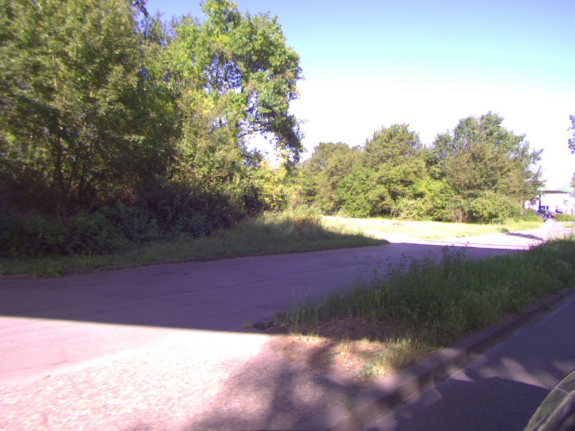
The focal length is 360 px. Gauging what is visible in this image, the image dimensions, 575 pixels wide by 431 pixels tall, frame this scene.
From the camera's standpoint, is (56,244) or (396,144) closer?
(56,244)

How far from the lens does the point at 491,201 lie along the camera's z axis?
30353mm

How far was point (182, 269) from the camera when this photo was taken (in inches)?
284

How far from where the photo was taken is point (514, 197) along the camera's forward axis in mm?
34413

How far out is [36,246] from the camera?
24.2 feet

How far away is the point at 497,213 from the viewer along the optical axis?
30399 mm

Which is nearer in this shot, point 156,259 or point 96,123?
point 156,259

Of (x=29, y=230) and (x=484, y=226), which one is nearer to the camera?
(x=29, y=230)

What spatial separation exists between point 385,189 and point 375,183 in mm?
3175

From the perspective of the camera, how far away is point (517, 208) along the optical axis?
3356 cm

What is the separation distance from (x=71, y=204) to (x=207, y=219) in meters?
4.20

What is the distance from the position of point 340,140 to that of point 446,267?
57.6 meters

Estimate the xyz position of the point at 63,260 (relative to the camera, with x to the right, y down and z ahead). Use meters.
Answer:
(-4.54, 0.88, 7.13)

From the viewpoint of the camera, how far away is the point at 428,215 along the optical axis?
37.3 meters

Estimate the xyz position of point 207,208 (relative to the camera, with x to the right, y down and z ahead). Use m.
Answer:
(-2.77, -0.22, 12.28)

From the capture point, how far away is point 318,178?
166ft

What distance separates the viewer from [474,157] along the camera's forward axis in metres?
34.3

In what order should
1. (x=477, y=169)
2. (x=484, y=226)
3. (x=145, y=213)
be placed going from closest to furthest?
(x=145, y=213)
(x=484, y=226)
(x=477, y=169)

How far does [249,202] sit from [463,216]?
1015 inches

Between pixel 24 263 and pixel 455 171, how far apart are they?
36.7 m

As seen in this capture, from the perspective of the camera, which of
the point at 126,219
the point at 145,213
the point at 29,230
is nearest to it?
the point at 29,230

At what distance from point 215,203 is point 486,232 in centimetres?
1626

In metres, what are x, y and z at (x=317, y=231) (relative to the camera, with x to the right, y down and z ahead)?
(1.03, 0.53, 12.39)
